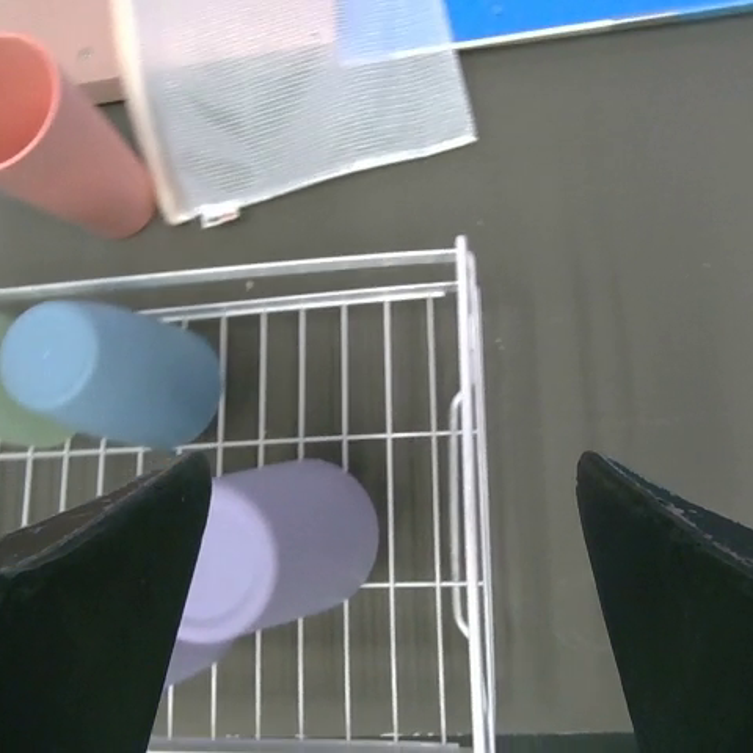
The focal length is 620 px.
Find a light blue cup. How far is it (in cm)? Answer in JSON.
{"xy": [110, 372], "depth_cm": 29.0}
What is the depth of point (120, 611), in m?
0.101
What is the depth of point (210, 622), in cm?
22.8
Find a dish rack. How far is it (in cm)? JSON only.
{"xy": [353, 367], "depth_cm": 41.7}
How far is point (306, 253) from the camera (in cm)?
43.6
